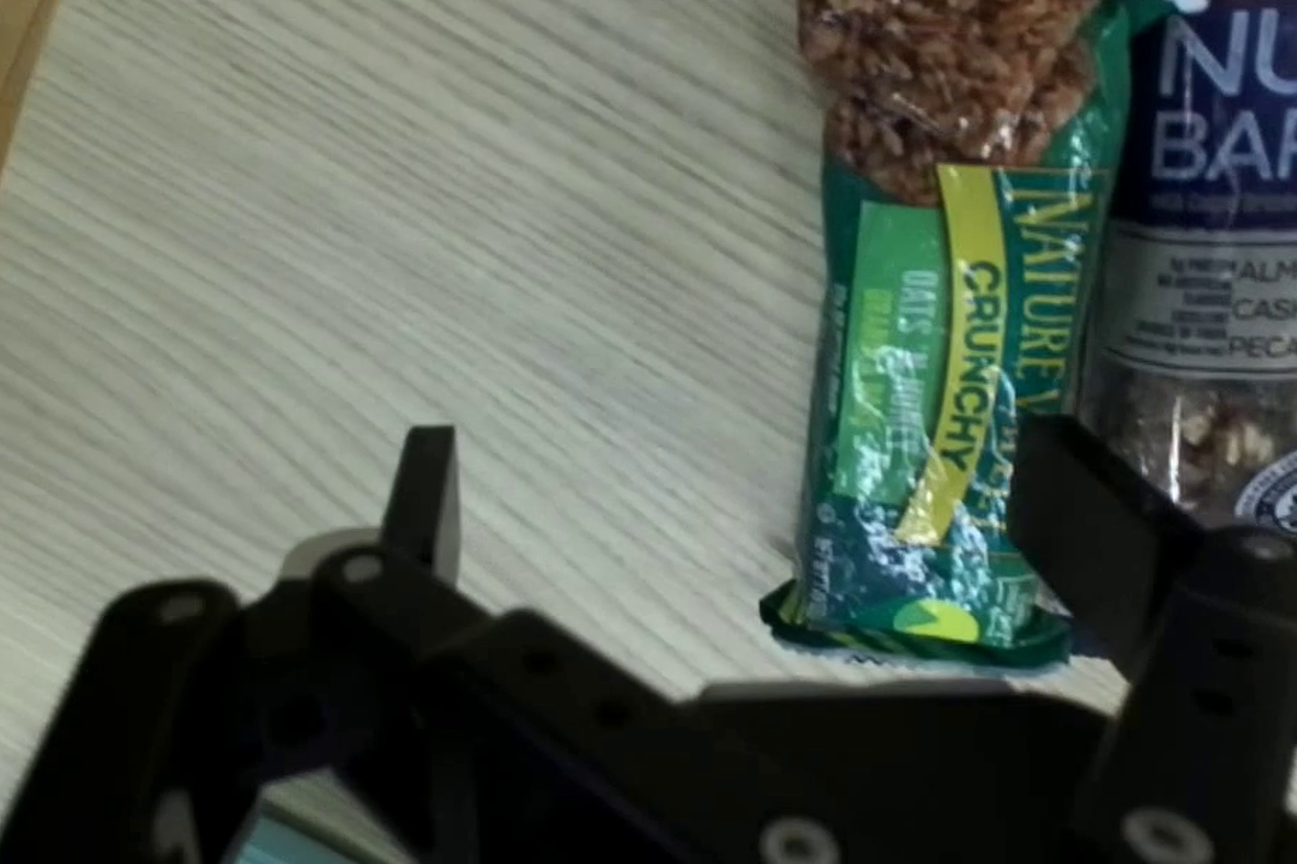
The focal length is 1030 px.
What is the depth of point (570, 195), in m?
0.195
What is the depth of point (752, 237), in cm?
19.1
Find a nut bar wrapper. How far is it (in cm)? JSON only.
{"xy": [974, 20], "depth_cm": 15.0}
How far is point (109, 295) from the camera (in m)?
0.225
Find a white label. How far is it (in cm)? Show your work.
Pixel: (1218, 309)
Endpoints: (1215, 377), (1225, 231)
Apparent size = √((1225 − 1215)² + (377 − 231)²) = 146 px
True size ≈ 2.3 cm
Distance from the camera = focal length × true size / apparent size = 1030 × 2.3 / 146 = 16.2 cm
